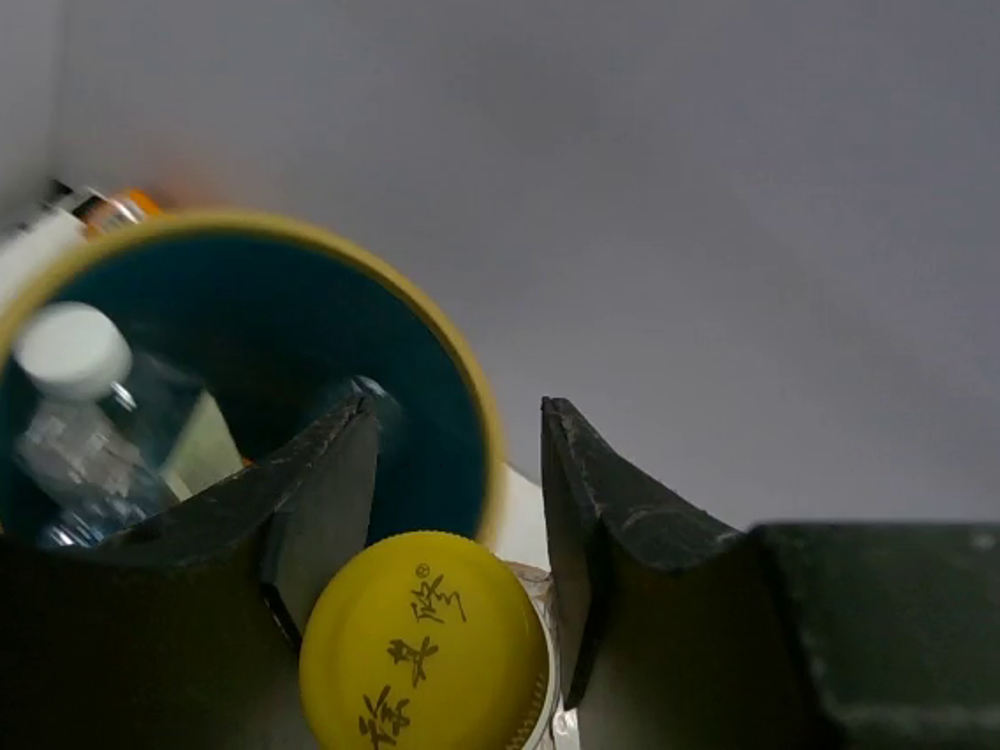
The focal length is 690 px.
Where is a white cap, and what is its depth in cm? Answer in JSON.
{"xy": [71, 352], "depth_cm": 29.4}
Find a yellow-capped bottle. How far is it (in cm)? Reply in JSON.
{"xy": [428, 654], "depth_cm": 8.5}
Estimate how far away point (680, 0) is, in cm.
39.3
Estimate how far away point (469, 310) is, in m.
0.599
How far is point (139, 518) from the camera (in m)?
0.332
